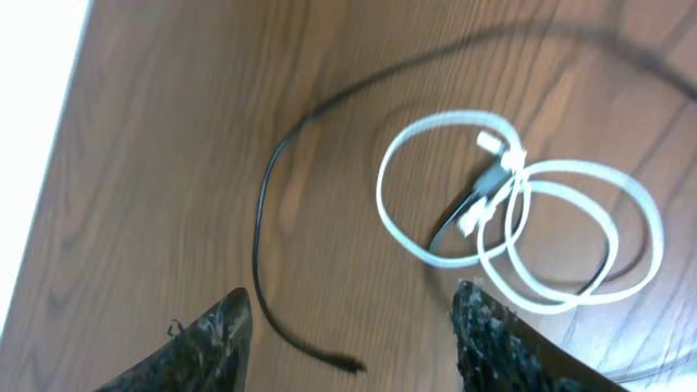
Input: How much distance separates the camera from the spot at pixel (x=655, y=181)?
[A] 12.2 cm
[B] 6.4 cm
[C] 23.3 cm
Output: [C] 23.3 cm
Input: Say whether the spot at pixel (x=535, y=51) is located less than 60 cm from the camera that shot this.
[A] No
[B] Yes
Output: [B] Yes
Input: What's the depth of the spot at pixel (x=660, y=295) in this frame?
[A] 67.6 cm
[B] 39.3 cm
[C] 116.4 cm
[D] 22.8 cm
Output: [D] 22.8 cm
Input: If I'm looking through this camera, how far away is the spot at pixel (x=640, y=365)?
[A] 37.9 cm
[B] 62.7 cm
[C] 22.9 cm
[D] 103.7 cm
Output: [C] 22.9 cm
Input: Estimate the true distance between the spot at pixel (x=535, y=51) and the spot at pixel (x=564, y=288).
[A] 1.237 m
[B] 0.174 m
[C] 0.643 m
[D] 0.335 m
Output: [B] 0.174 m
